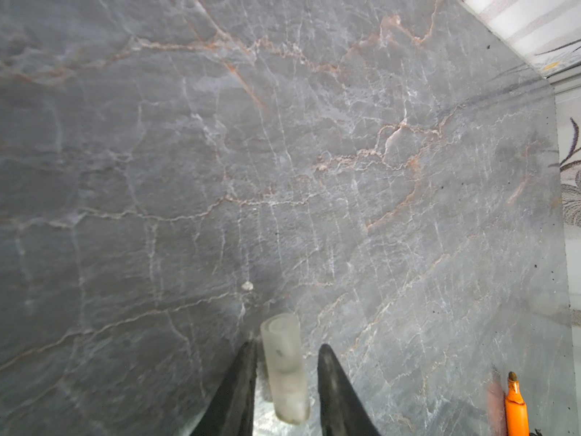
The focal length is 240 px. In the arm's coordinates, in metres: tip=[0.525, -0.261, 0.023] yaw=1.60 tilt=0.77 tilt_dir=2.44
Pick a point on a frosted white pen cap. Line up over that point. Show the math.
Frosted white pen cap: pixel (285, 370)
Spot straight below the gripper: (280, 355)
Gap right in the picture ≈ 0.002 m
Gap up in the picture ≈ -0.006 m
Picture right, in the arm's axes = (cos(yaw), sin(yaw)) = (cos(1.60), sin(1.60)) = (-0.029, 1.000)
Picture up, in the arm's axes = (-sin(yaw), cos(yaw)) = (-1.000, -0.029)
Move = gap right * picture right + gap up * picture up = 0.002 * (-0.029, 1.000) + (-0.006) * (-1.000, -0.029) = (0.006, 0.002) m
Goal = tip + move = (0.525, -0.261) + (0.006, 0.002) = (0.531, -0.259) m
Distance to move = sqrt(0.006^2 + 0.002^2) = 0.006 m
Lined up before the move (within 0.02 m)? 0.006 < 0.02, so yes
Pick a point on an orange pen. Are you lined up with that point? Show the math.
Orange pen: pixel (515, 408)
Spot straight below the gripper: (280, 355)
Gap right in the picture ≈ 0.266 m
Gap up in the picture ≈ -0.111 m
Picture right, in the arm's axes = (cos(yaw), sin(yaw)) = (cos(1.60), sin(1.60)) = (-0.029, 1.000)
Picture up, in the arm's axes = (-sin(yaw), cos(yaw)) = (-1.000, -0.029)
Move = gap right * picture right + gap up * picture up = 0.266 * (-0.029, 1.000) + (-0.111) * (-1.000, -0.029) = (0.103, 0.269) m
Goal = tip + move = (0.525, -0.261) + (0.103, 0.269) = (0.628, 0.008) m
Distance to move = sqrt(0.103^2 + 0.269^2) = 0.288 m
Lined up (within 0.02 m)? 0.288 >= 0.02, so no
